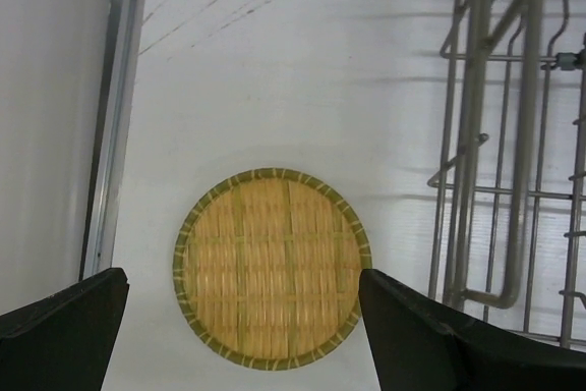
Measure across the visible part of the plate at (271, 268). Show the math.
True size ≈ 17.5 cm
Edge pixels: (249, 366), (290, 170)
Size in the image = √((290 - 249)² + (366 - 170)²) = 200 px
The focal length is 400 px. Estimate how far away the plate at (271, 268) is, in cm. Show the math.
Depth = focal length · true size / size in the image = 400 · 17.5 / 200 = 35.0 cm
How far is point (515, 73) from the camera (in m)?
0.347
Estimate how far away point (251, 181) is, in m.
0.361
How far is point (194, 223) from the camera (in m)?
0.367
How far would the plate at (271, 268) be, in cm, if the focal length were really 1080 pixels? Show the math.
Depth = focal length · true size / size in the image = 1080 · 17.5 / 200 = 94.5 cm
